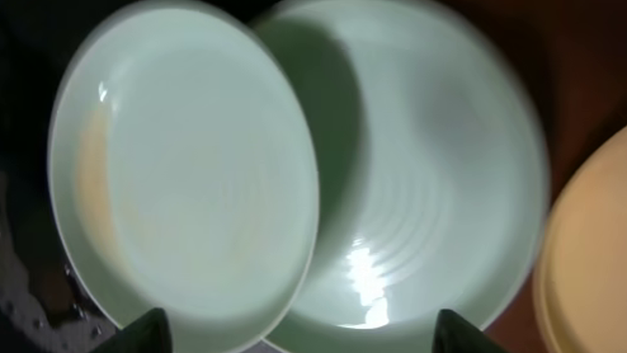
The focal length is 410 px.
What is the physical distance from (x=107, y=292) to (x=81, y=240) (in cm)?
3.6

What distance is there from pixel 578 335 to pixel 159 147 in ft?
0.847

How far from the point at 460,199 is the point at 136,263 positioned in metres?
0.196

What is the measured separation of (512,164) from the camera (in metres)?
0.205

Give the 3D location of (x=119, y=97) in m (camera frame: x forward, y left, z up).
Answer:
(0.239, 0.114, 0.046)

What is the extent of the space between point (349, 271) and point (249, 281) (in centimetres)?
5.8

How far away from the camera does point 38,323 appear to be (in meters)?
0.285

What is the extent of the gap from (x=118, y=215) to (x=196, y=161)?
0.065 m

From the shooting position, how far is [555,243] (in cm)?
21.9

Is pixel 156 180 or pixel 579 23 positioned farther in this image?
pixel 156 180

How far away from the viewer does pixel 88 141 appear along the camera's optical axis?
0.801 ft

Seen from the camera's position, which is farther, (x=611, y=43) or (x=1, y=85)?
(x=1, y=85)

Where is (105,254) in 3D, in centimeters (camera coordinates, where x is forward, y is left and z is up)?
(25.2, 13.1, -4.9)

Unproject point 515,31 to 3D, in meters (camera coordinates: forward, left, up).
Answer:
(0.218, -0.103, 0.074)

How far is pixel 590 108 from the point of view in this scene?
21.7 centimetres

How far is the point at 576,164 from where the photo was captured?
22.0 cm

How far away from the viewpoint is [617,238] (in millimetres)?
217

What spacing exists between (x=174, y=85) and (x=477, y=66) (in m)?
0.160

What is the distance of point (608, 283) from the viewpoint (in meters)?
0.220

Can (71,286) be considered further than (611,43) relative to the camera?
Yes

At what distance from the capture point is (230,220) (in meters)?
0.237
